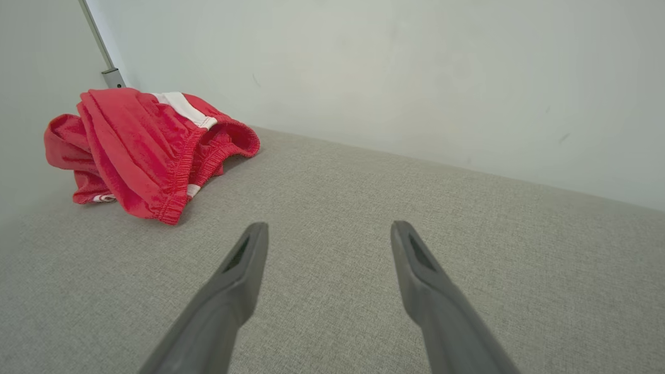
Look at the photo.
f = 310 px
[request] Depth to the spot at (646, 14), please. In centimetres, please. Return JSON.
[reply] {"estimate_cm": 31.1}
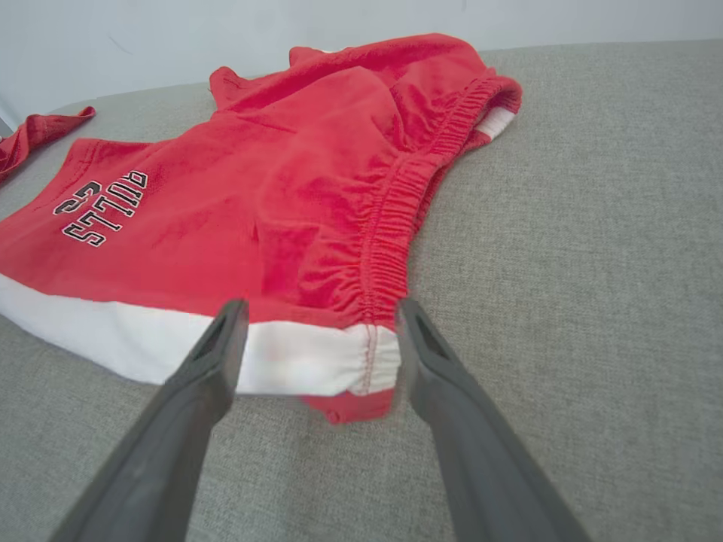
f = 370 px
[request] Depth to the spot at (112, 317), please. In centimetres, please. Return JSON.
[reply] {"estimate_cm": 16.2}
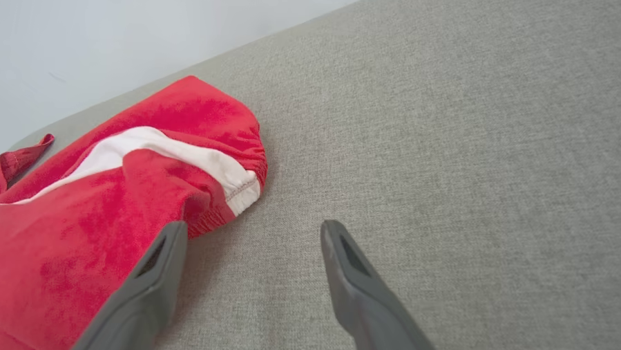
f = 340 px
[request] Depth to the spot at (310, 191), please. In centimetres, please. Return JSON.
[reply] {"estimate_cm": 18.0}
